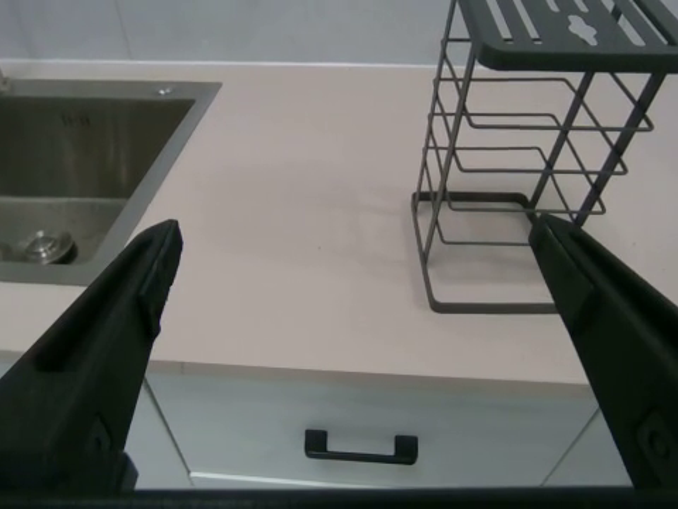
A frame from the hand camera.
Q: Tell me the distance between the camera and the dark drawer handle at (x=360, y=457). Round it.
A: 42 cm
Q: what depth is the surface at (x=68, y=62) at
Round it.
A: 76 cm
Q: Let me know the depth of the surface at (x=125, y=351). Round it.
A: 9 cm
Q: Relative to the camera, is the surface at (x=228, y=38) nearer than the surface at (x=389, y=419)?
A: No
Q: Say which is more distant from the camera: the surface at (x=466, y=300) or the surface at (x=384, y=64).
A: The surface at (x=384, y=64)
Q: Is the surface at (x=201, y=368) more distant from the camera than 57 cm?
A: No
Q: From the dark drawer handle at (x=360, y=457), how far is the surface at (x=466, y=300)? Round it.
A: 17 cm
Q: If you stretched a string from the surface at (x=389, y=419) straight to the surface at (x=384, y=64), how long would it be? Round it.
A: 59 cm
